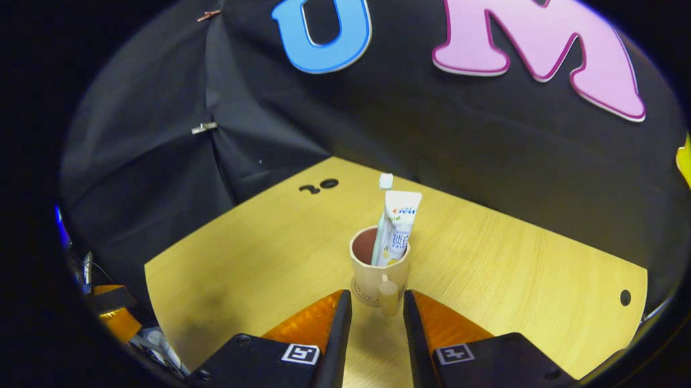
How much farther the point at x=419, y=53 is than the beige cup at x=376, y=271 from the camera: 61 mm.
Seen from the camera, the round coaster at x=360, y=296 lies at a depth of 304 mm.
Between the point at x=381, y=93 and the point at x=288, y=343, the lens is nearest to the point at x=288, y=343.
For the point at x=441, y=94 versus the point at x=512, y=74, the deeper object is the point at x=441, y=94.
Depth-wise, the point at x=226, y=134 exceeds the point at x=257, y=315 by 518 mm.
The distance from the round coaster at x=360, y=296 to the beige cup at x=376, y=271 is 110 mm.
